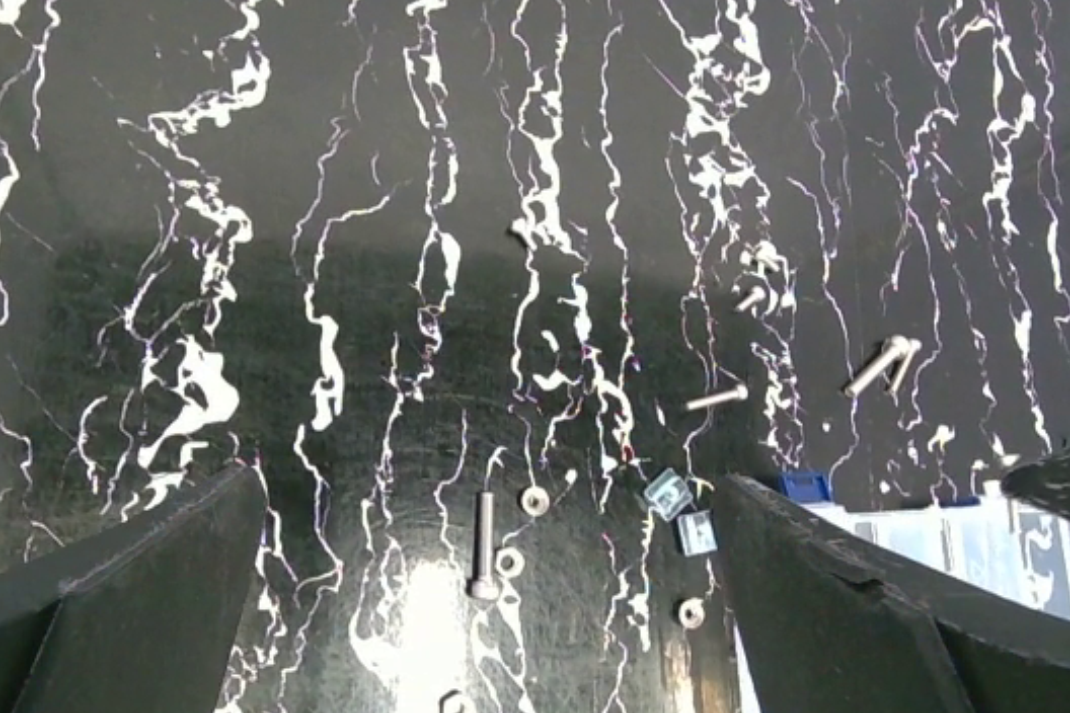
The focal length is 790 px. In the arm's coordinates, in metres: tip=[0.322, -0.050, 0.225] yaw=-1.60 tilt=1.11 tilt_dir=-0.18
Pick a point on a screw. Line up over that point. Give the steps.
Screw: pixel (483, 586)
Going straight down, the gripper lands at: (347, 532)
Error right in the image ≈ 0.061 m
Error up in the image ≈ -0.022 m
Image right, in the arm's axes = (cos(yaw), sin(yaw)) = (cos(-1.60), sin(-1.60)) = (-0.029, -1.000)
Image up, in the arm's axes = (-sin(yaw), cos(yaw)) = (1.000, -0.029)
Move = error right × image right + error up × image up = 0.061 × (-0.029, -1.000) + (-0.022) × (1.000, -0.029) = (-0.024, -0.060) m
Target = tip + move = (0.322, -0.050) + (-0.024, -0.060) = (0.298, -0.110) m
Distance to move = √((-0.024)² + (-0.060)²) = 0.065 m
Lined up before moving (within 0.02 m)? 0.065 ≥ 0.02, so no
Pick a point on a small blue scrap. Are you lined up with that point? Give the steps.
Small blue scrap: pixel (667, 495)
Going straight down, the gripper lands at: (347, 532)
Error right in the image ≈ 0.155 m
Error up in the image ≈ 0.022 m
Image right, in the arm's axes = (cos(yaw), sin(yaw)) = (cos(-1.60), sin(-1.60)) = (-0.029, -1.000)
Image up, in the arm's axes = (-sin(yaw), cos(yaw)) = (1.000, -0.029)
Move = error right × image right + error up × image up = 0.155 × (-0.029, -1.000) + 0.022 × (1.000, -0.029) = (0.018, -0.156) m
Target = tip + move = (0.322, -0.050) + (0.018, -0.156) = (0.340, -0.206) m
Distance to move = √(0.018² + (-0.156)²) = 0.157 m
Lined up (within 0.02 m)? 0.157 ≥ 0.02, so no
